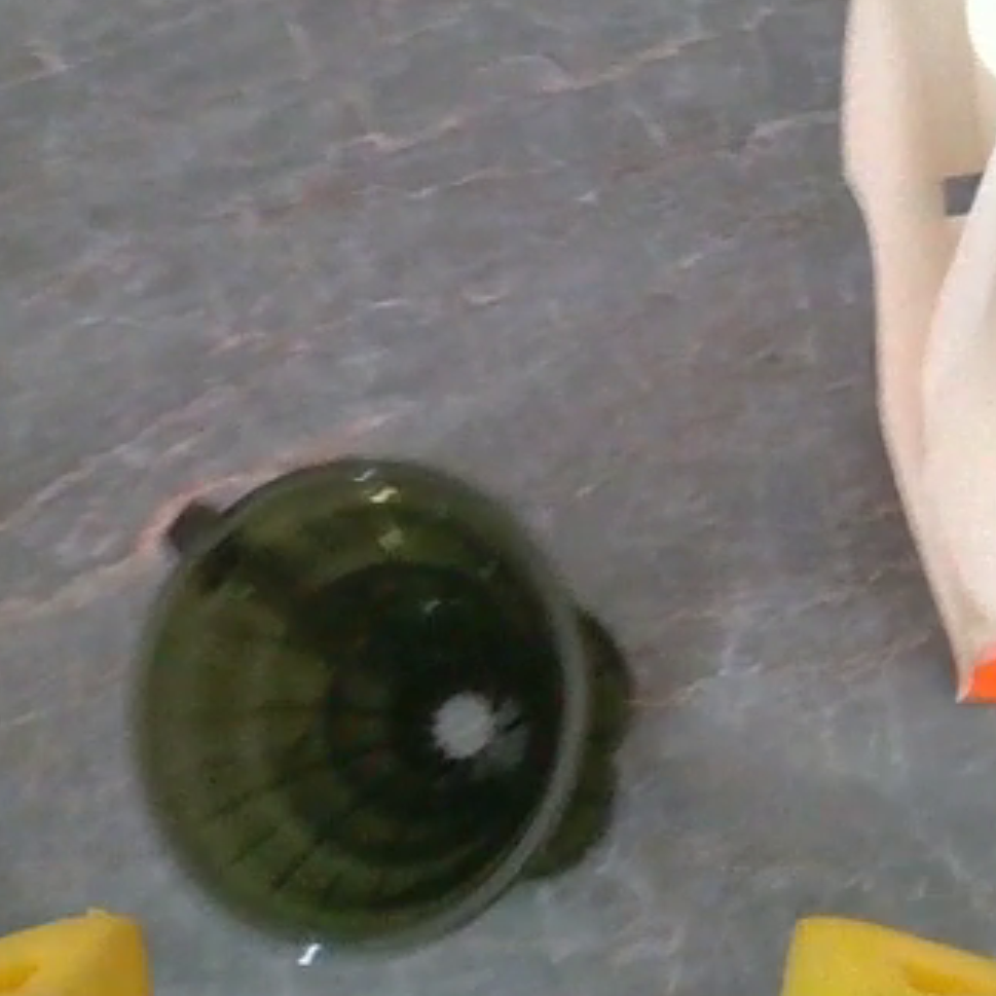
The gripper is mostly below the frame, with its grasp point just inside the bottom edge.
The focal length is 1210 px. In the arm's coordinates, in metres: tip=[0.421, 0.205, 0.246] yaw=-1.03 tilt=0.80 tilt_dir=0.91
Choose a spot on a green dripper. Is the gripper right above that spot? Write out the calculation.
Green dripper: at (383, 707)
Spot straight below the gripper: (776, 898)
Offset right in the picture ≈ -0.099 m
Offset up in the picture ≈ 0.049 m
Picture right, in the arm's axes = (cos(yaw), sin(yaw)) = (cos(-1.03), sin(-1.03)) = (0.515, -0.857)
Picture up, in the arm's axes = (-sin(yaw), cos(yaw)) = (0.857, 0.515)
Move = offset right × picture right + offset up × picture up = -0.099 × (0.515, -0.857) + 0.049 × (0.857, 0.515) = (-0.009, 0.110) m
Goal = tip + move = (0.421, 0.205) + (-0.009, 0.110) = (0.412, 0.315) m
Distance to move = √((-0.009)² + 0.110²) = 0.110 m
Lined up (within 0.02 m)? 0.110 ≥ 0.02, so no
